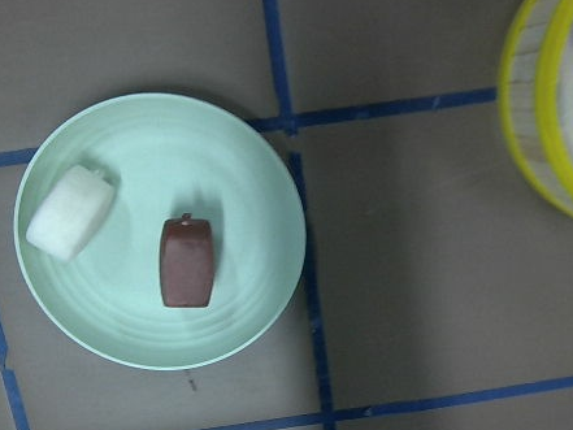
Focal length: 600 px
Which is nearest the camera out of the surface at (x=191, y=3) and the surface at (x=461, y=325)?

the surface at (x=191, y=3)

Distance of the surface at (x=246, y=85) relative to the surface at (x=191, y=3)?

6.4 cm

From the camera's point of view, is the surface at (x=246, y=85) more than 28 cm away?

yes

